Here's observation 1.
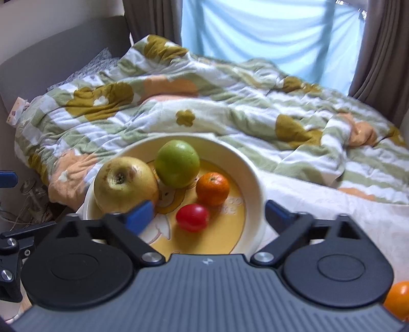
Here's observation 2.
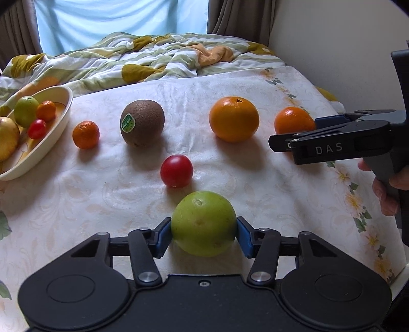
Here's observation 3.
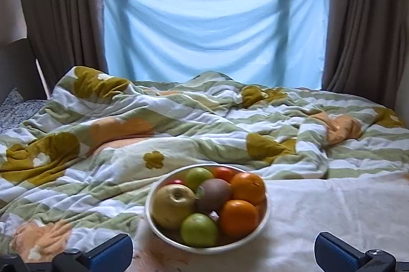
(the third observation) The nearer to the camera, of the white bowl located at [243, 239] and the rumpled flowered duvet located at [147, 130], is the white bowl.
